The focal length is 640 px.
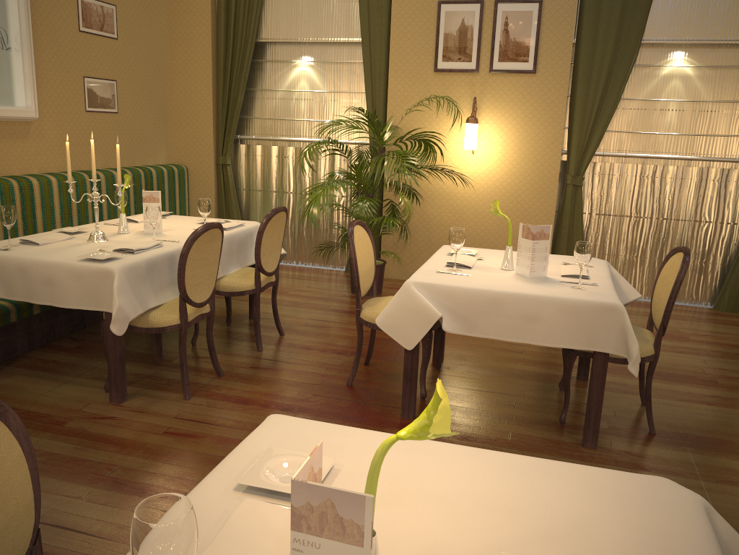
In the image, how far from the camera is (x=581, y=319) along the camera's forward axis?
2967 mm

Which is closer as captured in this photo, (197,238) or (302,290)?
(197,238)

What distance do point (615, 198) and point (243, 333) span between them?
3629 mm

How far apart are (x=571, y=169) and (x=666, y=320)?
116 inches

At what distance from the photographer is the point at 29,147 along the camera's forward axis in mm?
4984

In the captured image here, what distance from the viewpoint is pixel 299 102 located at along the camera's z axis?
6.62m

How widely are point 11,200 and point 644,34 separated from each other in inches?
208

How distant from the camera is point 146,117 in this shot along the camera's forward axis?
6361 millimetres

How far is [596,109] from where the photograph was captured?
18.6 feet

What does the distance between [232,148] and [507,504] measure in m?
6.03

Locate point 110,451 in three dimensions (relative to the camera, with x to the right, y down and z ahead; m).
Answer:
(-1.19, 0.79, 2.92)

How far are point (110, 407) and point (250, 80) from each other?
14.2ft

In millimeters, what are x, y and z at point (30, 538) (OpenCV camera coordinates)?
(-744, 572, 1404)

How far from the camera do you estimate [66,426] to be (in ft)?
10.3

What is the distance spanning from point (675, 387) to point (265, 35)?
498cm

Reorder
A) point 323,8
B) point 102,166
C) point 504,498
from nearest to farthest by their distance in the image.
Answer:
point 504,498, point 102,166, point 323,8

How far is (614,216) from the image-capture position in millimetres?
5966

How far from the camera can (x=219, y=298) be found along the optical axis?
5.51m

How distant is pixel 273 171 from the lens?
681cm

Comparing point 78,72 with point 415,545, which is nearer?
point 415,545

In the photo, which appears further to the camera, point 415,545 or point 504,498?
point 504,498

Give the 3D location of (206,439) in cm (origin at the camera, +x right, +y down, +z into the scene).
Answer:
(-78, 77, 307)

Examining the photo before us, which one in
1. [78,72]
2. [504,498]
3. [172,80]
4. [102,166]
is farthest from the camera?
[172,80]
